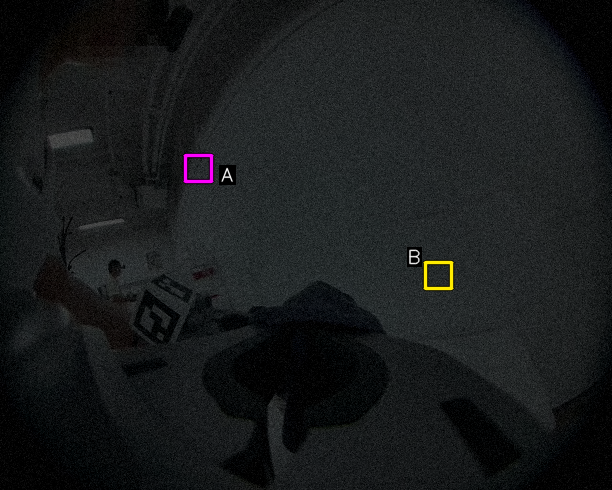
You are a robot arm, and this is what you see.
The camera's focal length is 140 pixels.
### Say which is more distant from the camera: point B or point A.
point A

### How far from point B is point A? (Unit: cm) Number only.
180.1

